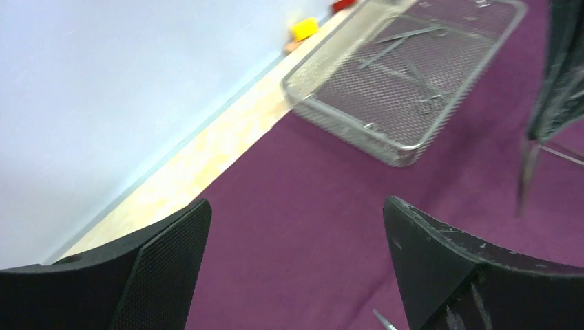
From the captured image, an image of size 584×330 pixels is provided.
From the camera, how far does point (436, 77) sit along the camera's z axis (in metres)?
0.513

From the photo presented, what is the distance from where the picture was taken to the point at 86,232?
514 millimetres

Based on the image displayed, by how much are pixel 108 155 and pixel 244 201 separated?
9.79 inches

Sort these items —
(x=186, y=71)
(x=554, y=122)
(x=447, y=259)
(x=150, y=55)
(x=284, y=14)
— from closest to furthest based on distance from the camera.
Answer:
(x=447, y=259) → (x=554, y=122) → (x=150, y=55) → (x=186, y=71) → (x=284, y=14)

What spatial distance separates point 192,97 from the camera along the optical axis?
1.843 feet

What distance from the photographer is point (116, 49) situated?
0.427m

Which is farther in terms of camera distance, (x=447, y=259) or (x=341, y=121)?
(x=341, y=121)

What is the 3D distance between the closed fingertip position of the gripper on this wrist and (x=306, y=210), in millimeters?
298

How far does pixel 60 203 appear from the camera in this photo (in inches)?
19.05

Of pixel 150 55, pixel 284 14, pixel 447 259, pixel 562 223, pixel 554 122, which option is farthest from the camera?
pixel 284 14

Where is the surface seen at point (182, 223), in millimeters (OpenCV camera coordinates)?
(-43, 22, 112)

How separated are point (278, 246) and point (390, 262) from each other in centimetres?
15.3

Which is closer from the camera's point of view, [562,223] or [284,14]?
[562,223]

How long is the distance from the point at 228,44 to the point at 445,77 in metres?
0.395

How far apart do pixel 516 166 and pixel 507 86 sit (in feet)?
0.490

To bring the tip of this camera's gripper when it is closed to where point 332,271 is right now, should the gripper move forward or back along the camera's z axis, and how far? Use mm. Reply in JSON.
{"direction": "forward", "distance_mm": 242}

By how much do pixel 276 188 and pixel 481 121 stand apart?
0.335m

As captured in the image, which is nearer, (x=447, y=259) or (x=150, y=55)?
(x=447, y=259)

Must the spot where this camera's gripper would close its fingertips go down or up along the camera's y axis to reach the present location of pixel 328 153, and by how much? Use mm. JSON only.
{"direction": "up", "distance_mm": 38}

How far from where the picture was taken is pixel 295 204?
0.452 metres

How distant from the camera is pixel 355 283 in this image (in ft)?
1.239

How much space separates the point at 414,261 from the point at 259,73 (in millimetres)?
591

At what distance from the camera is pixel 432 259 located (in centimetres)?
9.5

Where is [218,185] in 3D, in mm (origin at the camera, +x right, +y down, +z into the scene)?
(-131, 35, 498)

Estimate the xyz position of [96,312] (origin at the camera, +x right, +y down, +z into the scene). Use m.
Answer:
(-0.044, 0.033, 0.065)

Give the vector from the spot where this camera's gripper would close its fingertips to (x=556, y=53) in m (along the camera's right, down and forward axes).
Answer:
(0.199, -0.105, 0.077)

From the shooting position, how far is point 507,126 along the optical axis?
44.3cm
